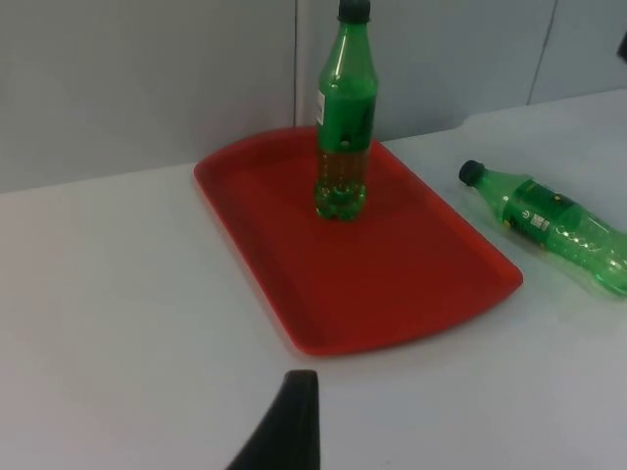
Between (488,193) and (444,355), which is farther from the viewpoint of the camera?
(488,193)

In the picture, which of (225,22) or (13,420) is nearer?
(13,420)

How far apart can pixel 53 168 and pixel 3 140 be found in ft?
0.20

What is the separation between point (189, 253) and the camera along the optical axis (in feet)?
2.10

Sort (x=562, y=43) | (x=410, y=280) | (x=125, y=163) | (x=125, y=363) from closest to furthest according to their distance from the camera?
1. (x=125, y=363)
2. (x=410, y=280)
3. (x=125, y=163)
4. (x=562, y=43)

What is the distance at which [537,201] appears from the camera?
65.3 centimetres

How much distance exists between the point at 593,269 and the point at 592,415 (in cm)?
17.1

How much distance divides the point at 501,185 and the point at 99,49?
465 mm

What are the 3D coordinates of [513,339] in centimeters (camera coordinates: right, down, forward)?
(18.5, 8.8, 56.8)

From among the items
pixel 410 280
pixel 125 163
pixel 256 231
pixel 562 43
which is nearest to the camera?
pixel 410 280

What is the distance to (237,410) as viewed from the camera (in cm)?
49.1

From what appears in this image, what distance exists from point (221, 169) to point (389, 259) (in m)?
0.25

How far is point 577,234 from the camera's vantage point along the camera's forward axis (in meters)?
0.63

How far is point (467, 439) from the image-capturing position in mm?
482

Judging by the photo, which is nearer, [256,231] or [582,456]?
[582,456]

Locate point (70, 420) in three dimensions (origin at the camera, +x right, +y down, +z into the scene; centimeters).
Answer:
(-19.4, 13.8, 47.7)

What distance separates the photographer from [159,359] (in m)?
0.53

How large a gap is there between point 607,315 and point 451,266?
158 mm

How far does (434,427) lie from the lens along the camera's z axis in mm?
489

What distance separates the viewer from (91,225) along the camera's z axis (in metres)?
0.67

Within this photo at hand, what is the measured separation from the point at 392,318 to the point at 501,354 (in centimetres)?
10.3

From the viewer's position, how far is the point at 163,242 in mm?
652

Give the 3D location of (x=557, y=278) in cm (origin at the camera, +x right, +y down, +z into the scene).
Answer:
(25.4, 3.5, 63.9)
